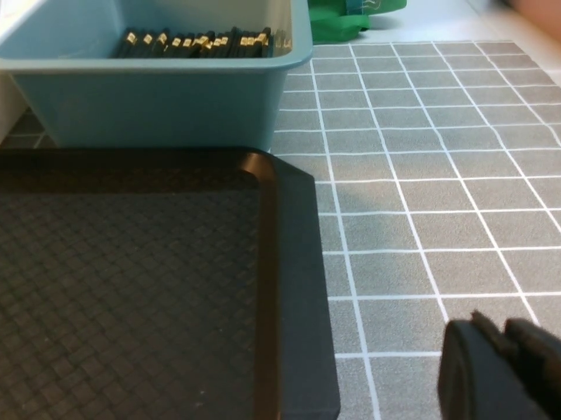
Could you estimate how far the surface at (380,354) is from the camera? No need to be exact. Approx. 274mm
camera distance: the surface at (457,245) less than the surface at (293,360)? No
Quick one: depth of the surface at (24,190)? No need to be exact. Approx. 387mm
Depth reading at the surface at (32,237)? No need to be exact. Approx. 346mm
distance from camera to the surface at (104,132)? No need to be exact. Approx. 397mm
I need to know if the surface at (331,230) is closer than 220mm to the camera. No
